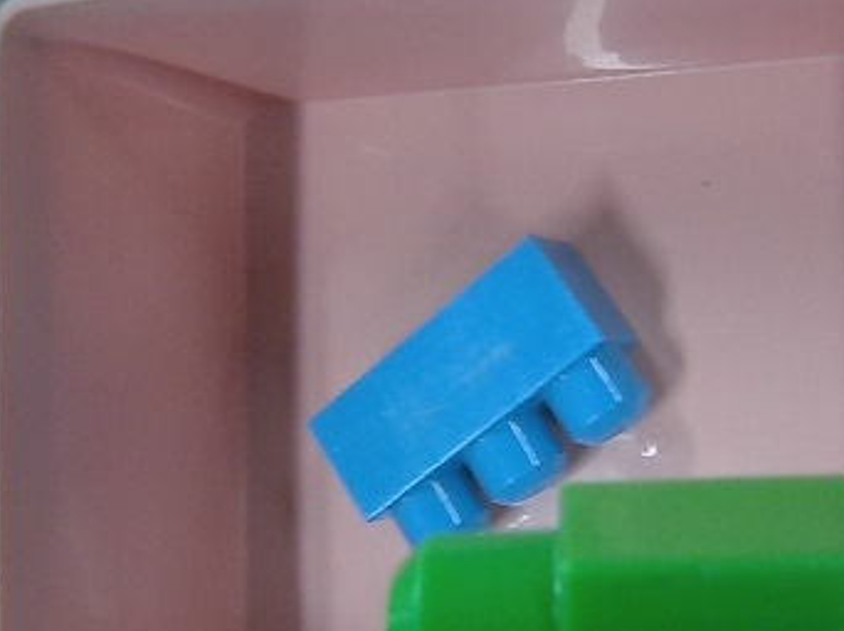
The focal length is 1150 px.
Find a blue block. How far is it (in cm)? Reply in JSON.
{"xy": [452, 425], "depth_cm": 33.3}
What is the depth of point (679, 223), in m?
0.34
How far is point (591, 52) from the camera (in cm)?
33.0
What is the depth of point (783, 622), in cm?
12.0
